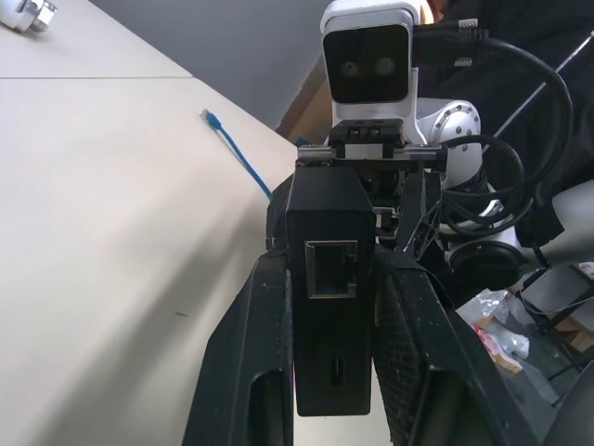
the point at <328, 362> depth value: 8.8 cm
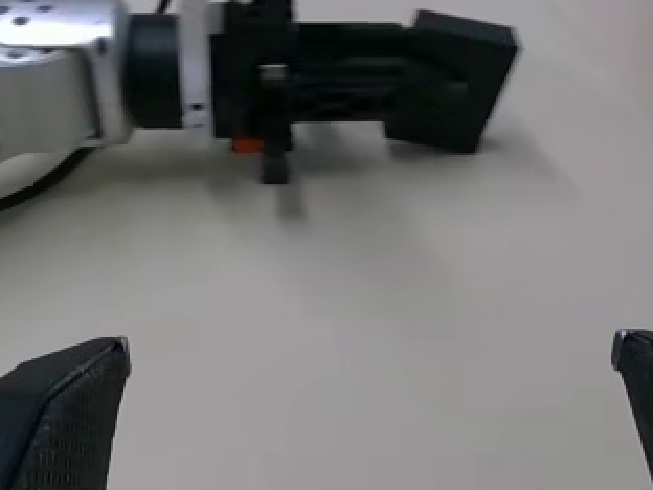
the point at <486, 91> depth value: 36.1 cm
